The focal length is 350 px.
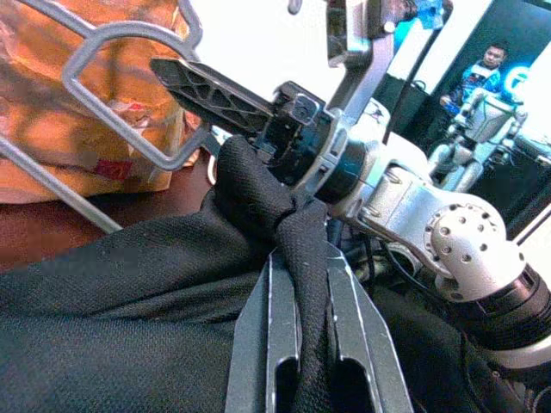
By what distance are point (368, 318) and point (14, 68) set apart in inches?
11.61

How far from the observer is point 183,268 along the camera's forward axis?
0.105 metres

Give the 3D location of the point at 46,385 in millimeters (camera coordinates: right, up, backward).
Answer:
(-51, -39, -76)

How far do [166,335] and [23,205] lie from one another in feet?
0.962

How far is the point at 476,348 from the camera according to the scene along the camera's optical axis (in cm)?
24.3

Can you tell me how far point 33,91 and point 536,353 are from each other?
15.35 inches

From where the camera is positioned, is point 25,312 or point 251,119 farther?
point 251,119

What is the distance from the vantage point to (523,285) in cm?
21.1

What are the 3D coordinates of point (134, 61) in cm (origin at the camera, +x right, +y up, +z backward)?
(-10.7, 10.7, -26.0)

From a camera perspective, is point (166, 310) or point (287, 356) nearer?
point (287, 356)

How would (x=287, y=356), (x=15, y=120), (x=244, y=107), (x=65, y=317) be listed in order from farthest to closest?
(x=15, y=120) → (x=244, y=107) → (x=65, y=317) → (x=287, y=356)

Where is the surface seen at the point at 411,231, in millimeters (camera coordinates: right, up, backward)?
(83, -17, -219)

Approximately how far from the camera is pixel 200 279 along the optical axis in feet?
0.353

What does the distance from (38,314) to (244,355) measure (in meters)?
0.063

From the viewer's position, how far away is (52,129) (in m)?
0.282

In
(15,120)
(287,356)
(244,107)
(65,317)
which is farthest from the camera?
(15,120)

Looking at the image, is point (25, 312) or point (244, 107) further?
point (244, 107)

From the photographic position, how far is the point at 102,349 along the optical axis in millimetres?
83

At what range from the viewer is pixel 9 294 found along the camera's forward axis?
0.323 feet

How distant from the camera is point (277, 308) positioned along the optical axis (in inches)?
2.73

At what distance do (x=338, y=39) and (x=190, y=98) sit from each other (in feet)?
0.281

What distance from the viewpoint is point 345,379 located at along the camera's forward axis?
0.207ft

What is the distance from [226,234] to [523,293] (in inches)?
7.87
